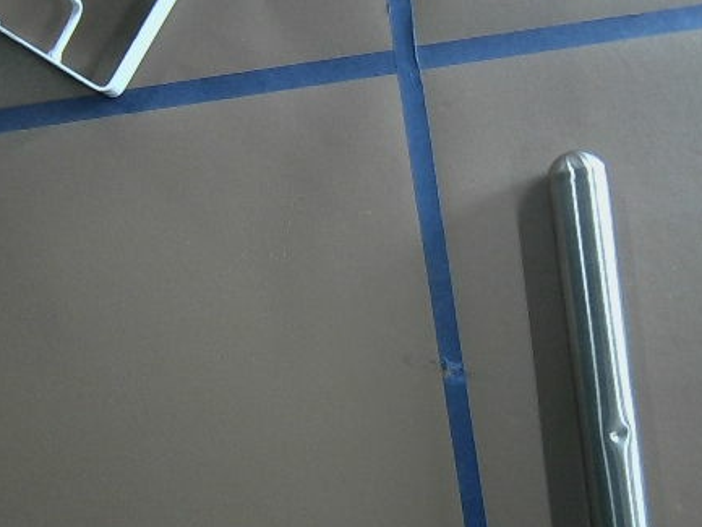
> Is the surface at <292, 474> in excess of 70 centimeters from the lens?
No.
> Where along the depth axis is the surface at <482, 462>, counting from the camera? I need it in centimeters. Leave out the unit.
32.7
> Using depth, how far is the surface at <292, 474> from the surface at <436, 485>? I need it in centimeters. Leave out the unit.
6.4
